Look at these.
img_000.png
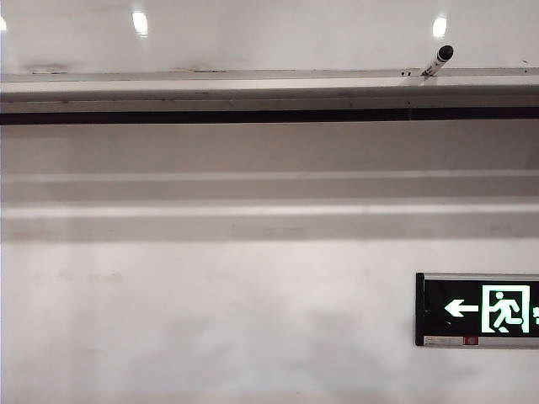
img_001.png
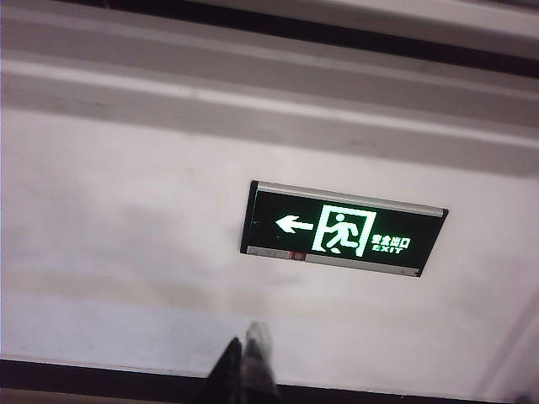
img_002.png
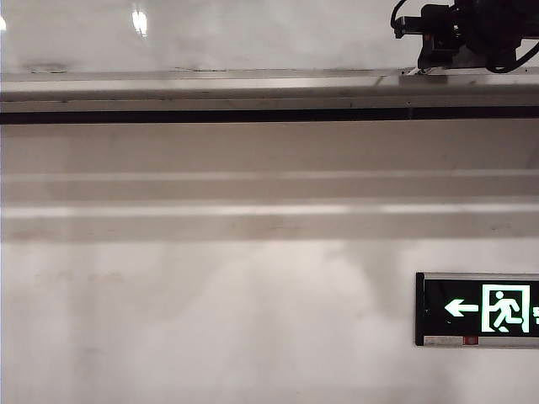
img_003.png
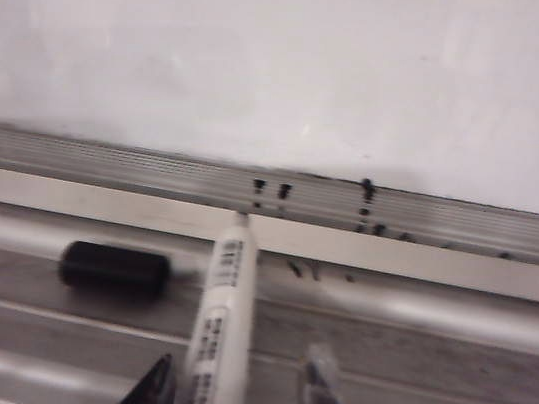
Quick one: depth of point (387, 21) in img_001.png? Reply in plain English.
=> I'd say 28.3 centimetres.
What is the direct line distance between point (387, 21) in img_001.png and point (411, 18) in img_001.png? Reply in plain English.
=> The distance is about 1.7 centimetres.
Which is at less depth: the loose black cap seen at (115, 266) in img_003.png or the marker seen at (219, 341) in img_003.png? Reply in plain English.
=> The marker.
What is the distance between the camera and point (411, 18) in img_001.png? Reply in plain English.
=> Roughly 28.3 centimetres.
